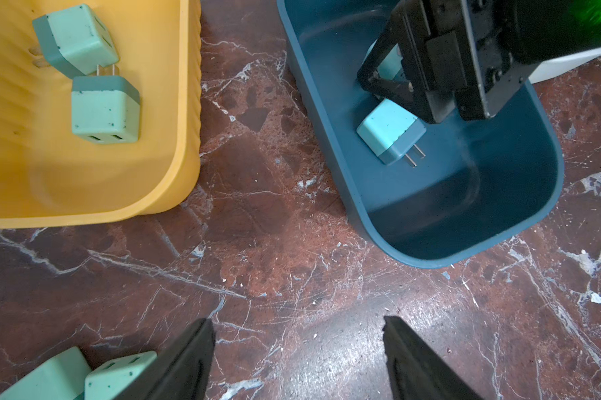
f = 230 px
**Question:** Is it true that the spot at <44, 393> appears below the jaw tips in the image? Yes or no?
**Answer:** Yes.

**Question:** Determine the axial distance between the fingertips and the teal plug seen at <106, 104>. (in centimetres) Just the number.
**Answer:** 13.2

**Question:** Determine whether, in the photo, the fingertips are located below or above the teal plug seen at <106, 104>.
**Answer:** Below.

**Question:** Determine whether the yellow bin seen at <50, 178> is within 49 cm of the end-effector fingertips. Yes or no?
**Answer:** Yes.

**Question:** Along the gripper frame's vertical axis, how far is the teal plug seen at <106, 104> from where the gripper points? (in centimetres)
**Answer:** 7.1 up

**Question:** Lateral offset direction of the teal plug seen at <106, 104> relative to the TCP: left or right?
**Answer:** left

